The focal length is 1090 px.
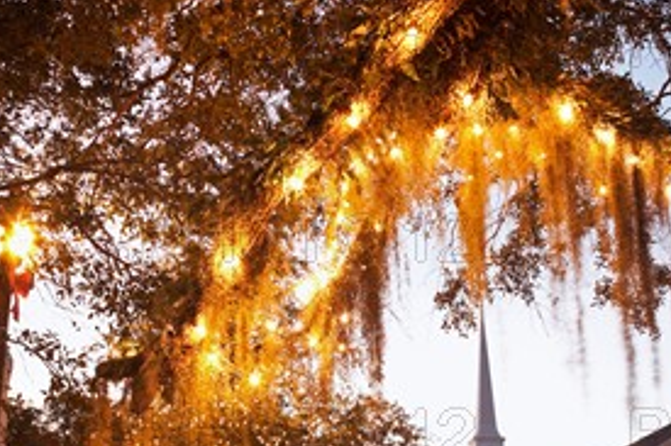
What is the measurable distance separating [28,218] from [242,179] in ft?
15.1

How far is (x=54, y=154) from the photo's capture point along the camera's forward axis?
10.4 metres

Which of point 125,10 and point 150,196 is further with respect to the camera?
point 150,196

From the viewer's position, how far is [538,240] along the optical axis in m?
7.76

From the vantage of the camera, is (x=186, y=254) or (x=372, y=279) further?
(x=186, y=254)

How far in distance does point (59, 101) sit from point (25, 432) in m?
13.0

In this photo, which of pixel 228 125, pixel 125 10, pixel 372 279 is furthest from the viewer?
pixel 228 125

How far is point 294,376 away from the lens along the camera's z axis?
7.06 m

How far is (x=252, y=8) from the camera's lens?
751 cm

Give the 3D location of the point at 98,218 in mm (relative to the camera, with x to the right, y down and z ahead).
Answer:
(-2238, -38, 10508)

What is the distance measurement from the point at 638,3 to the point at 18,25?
4354 mm

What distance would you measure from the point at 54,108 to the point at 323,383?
496 centimetres

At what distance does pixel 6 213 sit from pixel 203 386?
477 centimetres

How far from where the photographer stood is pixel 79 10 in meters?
7.85

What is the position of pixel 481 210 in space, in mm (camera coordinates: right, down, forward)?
(749, -61, 5587)

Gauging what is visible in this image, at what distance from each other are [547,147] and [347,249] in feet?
3.92

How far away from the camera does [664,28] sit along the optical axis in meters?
7.96

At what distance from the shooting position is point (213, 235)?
20.6 ft

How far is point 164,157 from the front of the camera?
32.6ft

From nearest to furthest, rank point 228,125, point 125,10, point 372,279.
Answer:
point 372,279
point 125,10
point 228,125

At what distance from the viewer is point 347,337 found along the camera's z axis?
5.83m

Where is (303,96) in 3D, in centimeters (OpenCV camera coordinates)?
(-18, -72, 636)
